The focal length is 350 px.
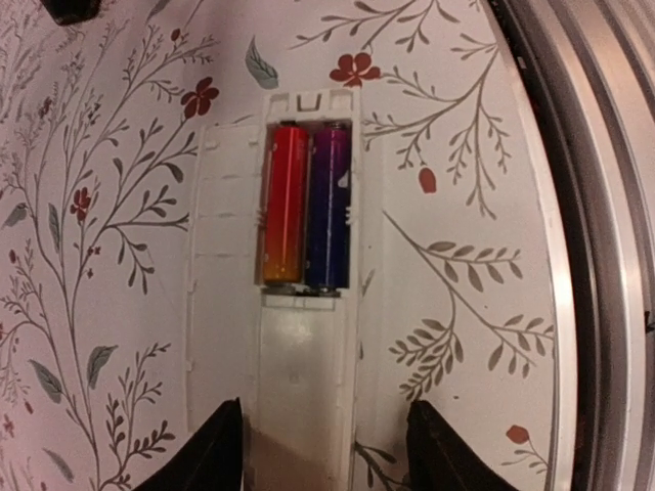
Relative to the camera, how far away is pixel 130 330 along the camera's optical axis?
0.117 meters

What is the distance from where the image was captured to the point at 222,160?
0.120m

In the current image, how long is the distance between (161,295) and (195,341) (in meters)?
0.022

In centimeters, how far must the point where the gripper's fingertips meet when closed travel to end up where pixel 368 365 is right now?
2.0

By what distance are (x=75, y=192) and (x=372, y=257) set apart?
138 millimetres

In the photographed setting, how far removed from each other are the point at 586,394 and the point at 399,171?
0.103m

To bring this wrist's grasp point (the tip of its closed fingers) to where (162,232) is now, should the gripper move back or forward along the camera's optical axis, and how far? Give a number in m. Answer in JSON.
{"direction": "forward", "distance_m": 0.027}

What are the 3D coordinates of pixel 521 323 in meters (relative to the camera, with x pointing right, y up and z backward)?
(0.060, -0.025, -0.094)

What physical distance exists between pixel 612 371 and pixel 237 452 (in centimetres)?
12.5

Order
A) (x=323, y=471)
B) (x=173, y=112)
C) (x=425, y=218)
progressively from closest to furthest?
(x=323, y=471)
(x=425, y=218)
(x=173, y=112)

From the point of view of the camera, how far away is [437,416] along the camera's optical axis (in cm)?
8.1

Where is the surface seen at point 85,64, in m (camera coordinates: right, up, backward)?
(-0.139, 0.102, -0.152)

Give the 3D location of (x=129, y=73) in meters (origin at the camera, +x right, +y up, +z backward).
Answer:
(-0.097, 0.083, -0.141)

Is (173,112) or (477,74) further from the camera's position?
(173,112)

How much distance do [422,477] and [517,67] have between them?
0.466ft

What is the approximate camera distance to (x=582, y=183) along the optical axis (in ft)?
0.331

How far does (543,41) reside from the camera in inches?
4.21

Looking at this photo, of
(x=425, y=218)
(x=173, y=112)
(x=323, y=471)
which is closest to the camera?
(x=323, y=471)

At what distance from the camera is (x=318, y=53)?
121 mm

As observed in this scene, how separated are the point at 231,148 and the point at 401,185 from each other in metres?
0.061

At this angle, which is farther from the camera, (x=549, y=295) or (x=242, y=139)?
(x=242, y=139)

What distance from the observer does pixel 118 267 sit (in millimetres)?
123

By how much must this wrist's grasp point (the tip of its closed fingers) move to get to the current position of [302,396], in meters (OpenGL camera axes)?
(-0.006, 0.013, 0.012)

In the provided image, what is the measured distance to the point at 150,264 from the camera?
12.0 cm

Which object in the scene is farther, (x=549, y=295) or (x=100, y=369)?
(x=100, y=369)

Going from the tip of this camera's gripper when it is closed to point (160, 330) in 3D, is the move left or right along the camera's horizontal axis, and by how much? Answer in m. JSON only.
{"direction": "left", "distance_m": 0.060}

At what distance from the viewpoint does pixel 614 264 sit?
0.091 metres
